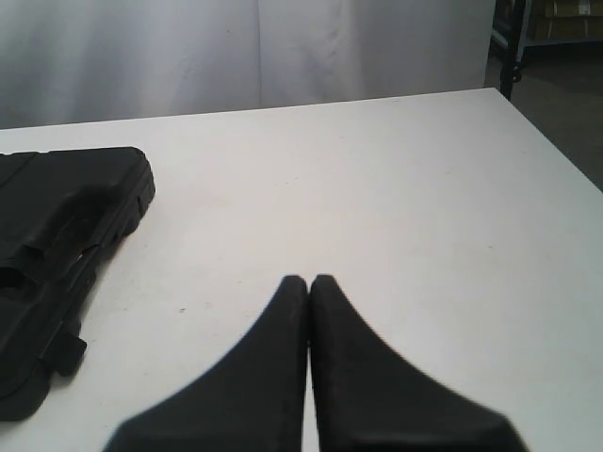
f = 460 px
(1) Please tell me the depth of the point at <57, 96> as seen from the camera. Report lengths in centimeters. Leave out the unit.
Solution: 78.4
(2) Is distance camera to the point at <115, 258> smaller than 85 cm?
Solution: Yes
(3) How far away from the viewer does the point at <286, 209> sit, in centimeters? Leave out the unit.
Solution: 45.7
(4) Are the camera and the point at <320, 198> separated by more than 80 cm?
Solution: No
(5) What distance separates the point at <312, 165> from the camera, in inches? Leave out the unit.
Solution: 20.6
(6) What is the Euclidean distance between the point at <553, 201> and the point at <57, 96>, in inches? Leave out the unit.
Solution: 29.5
